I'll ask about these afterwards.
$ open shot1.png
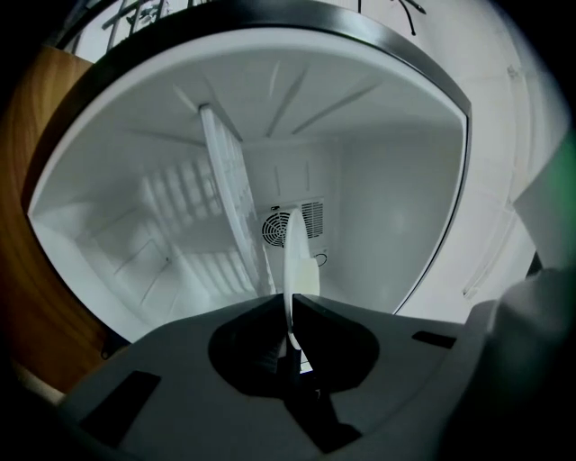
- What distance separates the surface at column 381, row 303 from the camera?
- 20.2 cm
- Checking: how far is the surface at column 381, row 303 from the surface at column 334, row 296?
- 11.7 cm
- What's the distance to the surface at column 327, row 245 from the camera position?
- 32.4 cm
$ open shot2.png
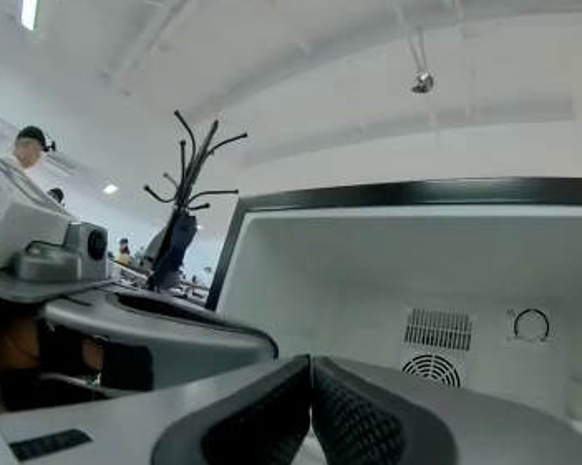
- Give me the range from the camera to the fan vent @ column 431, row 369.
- 26.6 cm
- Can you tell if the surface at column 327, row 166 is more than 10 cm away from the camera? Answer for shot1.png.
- Yes
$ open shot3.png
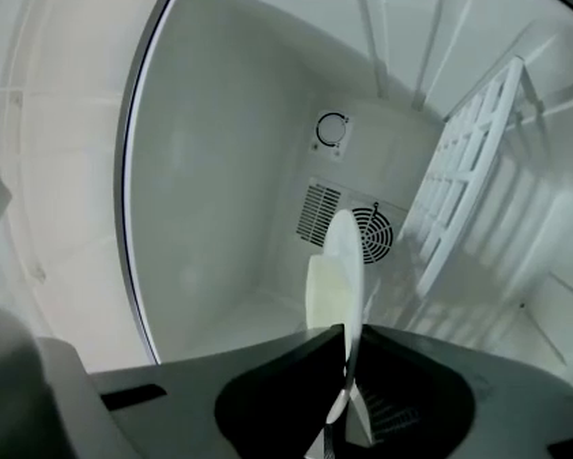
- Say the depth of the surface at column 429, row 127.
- 18.1 cm
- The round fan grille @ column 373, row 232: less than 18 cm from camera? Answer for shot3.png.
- No
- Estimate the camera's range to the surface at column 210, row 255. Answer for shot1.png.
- 26.3 cm
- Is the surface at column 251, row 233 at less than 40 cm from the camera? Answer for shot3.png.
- Yes
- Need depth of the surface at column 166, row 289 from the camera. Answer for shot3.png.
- 19.4 cm
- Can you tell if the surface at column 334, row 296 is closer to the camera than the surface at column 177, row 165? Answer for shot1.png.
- No
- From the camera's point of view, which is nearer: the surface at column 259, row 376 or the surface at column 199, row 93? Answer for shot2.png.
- The surface at column 259, row 376
